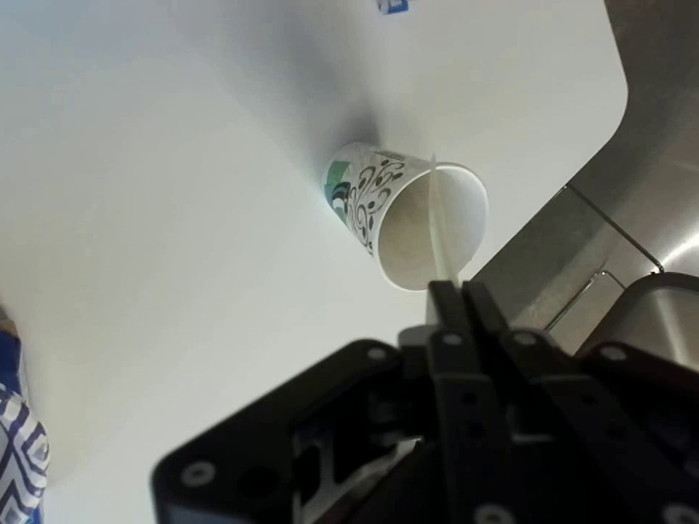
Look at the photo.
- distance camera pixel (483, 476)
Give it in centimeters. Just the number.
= 8
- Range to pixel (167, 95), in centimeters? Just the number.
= 35
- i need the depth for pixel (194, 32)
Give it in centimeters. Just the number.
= 34
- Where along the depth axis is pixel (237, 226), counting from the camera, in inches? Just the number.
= 16
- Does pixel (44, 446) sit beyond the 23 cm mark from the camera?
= Yes
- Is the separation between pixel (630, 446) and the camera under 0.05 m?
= No
